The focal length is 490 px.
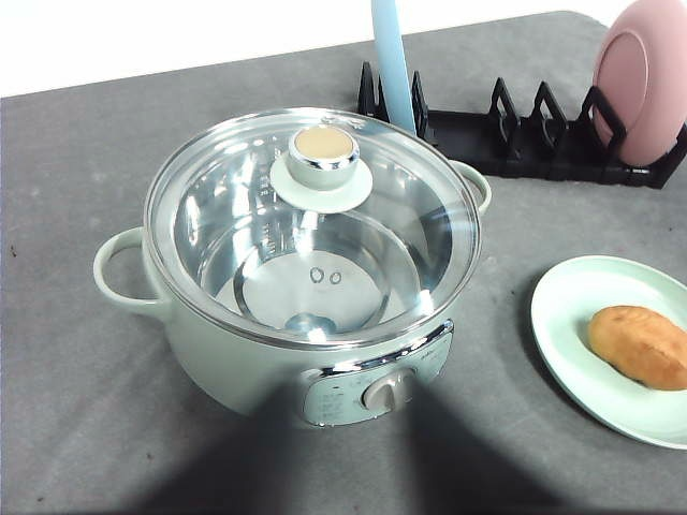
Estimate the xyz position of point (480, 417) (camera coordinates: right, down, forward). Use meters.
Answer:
(0.104, 0.136, 0.413)

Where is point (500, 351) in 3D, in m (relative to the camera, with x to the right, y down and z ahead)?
(0.135, 0.089, 0.461)

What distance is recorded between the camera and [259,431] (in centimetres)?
9.1

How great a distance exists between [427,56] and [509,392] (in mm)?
622

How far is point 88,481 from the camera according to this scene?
1.145 ft

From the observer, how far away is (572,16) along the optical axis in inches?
40.88

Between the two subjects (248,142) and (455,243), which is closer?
(455,243)

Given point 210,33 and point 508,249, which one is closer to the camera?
point 508,249

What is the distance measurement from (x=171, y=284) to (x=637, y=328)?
15.15 inches

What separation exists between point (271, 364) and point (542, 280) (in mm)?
315

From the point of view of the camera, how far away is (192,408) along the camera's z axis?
1.288 ft

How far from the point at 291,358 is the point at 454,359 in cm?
20.8

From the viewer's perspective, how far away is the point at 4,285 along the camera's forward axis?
45.0cm

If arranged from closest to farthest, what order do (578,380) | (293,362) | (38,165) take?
(293,362) → (578,380) → (38,165)

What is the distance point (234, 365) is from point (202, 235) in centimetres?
12.4

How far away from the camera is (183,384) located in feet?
1.327

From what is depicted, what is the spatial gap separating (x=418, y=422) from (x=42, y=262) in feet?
1.619

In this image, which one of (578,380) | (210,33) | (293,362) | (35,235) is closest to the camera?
(293,362)

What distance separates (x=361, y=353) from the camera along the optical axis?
0.291 meters

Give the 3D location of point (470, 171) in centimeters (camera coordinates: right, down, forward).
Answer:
(10.1, -7.6, 43.3)

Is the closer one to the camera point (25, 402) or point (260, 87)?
point (25, 402)

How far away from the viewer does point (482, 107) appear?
75.1 cm

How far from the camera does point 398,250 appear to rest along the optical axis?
46.7cm
